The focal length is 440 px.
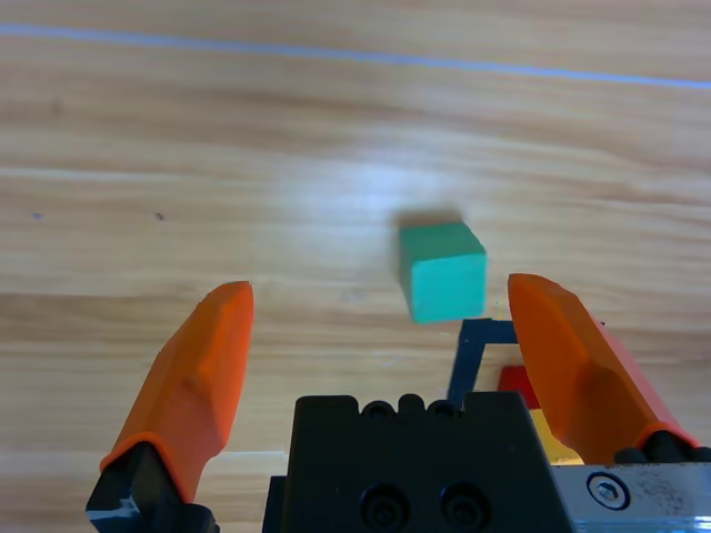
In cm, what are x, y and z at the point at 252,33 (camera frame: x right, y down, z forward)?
(-4.9, -11.3, 20.8)

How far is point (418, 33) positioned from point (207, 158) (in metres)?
0.12

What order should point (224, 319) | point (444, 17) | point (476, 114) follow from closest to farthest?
point (224, 319) < point (444, 17) < point (476, 114)

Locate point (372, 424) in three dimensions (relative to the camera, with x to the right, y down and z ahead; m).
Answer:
(0.003, 0.027, 0.075)

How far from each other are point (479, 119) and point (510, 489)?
209mm

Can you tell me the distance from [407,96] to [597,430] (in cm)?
18.3

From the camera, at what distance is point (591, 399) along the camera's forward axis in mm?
96

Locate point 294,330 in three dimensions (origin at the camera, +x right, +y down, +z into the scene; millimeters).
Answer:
(-39, 40, 290)

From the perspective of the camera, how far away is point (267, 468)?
35.2 cm

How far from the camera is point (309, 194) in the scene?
0.25 m

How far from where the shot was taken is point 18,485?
1.121 ft

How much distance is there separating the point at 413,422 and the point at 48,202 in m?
0.25

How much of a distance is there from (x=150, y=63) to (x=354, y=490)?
22.1 cm

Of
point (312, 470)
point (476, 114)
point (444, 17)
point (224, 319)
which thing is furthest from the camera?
point (476, 114)

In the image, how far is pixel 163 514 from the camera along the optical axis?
7.8 centimetres

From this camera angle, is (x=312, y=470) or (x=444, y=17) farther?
(x=444, y=17)

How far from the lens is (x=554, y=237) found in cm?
27.0

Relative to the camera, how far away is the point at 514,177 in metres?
0.25

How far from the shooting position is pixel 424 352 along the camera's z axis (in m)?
0.31

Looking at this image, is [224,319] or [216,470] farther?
[216,470]

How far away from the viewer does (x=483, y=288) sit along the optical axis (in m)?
0.24

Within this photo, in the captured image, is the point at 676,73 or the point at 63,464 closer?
the point at 676,73

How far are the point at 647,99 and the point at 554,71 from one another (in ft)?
0.18
